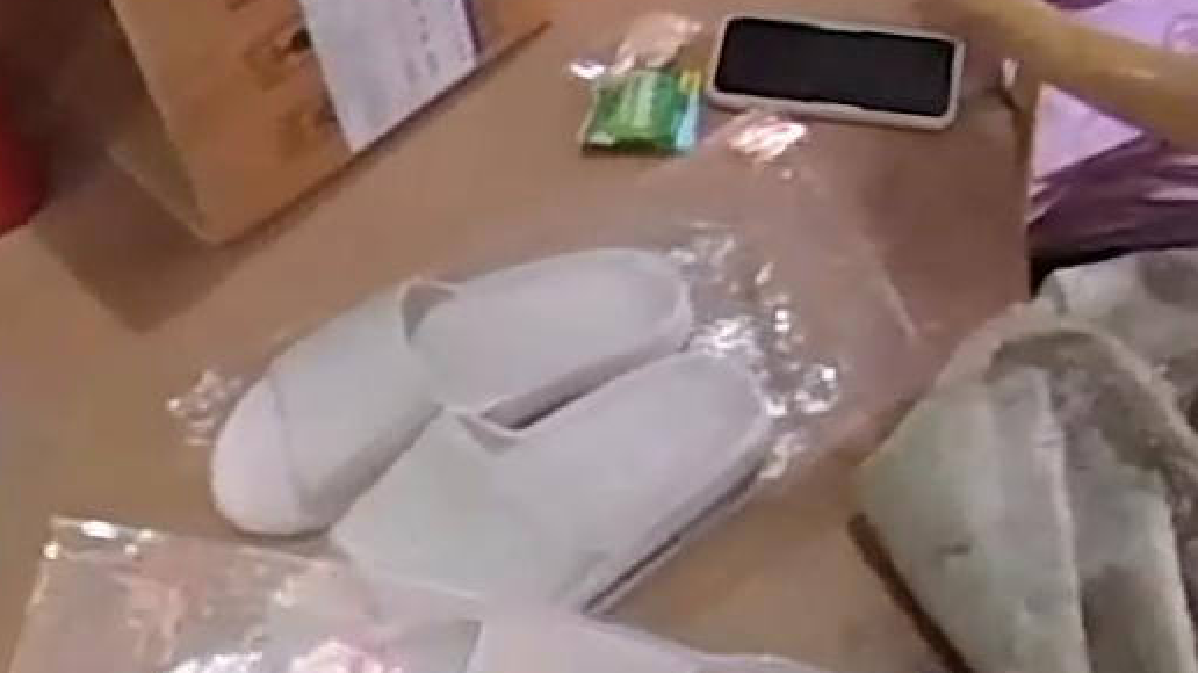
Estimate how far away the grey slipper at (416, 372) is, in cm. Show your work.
Edges: (211, 499), (674, 259)
Actual size across the line of sight ≈ 29.0 cm
Size in pixels = sqrt((674 - 211)^2 + (499 - 259)^2) = 522 px
Focal length ≈ 1580 px
Distance = focal length * actual size / size in pixels = 1580 * 29.0 / 522 = 87.8 cm
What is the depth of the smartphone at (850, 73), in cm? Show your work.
Edges: (711, 58), (959, 85)
Actual size across the line of sight ≈ 16.6 cm
Size in pixels = sqrt((959 - 711)^2 + (85 - 58)^2) = 249 px
Distance = focal length * actual size / size in pixels = 1580 * 16.6 / 249 = 105.3 cm
